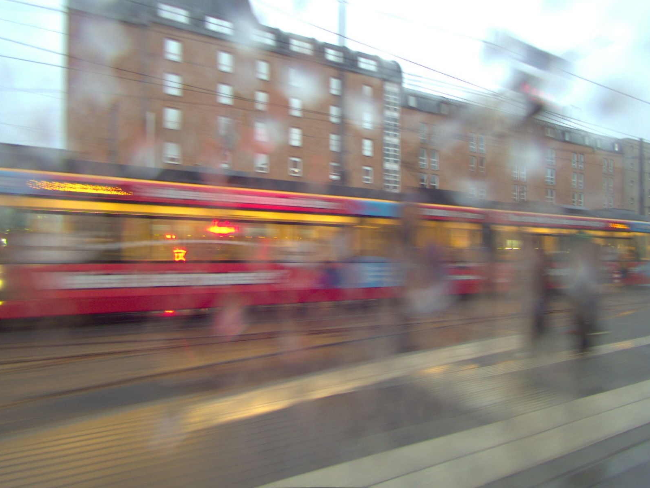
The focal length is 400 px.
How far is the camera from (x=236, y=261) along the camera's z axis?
9.39m

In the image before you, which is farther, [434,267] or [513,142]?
[434,267]

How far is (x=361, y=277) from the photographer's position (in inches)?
433

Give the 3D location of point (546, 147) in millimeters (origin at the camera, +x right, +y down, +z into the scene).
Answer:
(2146, -893, 3876)

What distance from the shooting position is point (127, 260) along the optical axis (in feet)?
27.2

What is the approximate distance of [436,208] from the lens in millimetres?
12345

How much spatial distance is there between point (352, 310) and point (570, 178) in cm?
6039

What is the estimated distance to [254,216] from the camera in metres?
9.69

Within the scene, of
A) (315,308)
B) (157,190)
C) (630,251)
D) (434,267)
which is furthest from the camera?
(630,251)

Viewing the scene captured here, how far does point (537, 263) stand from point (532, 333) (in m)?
0.97

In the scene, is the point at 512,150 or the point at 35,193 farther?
the point at 35,193

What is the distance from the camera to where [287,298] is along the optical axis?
9.98 m

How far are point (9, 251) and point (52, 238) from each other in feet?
2.32

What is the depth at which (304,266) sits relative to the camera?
1022 centimetres

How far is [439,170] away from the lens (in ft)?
154

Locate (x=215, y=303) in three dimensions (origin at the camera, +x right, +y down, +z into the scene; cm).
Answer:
(-250, 130, 913)

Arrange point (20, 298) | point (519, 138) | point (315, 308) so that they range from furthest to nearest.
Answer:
point (315, 308)
point (20, 298)
point (519, 138)

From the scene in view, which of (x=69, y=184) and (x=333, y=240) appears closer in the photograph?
(x=69, y=184)

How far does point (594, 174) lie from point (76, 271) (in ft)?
234

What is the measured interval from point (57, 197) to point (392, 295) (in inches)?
327

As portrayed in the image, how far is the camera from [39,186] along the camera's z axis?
7.69 meters

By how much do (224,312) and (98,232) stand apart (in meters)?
3.08

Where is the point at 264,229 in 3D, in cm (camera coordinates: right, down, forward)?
(-147, -34, 974)
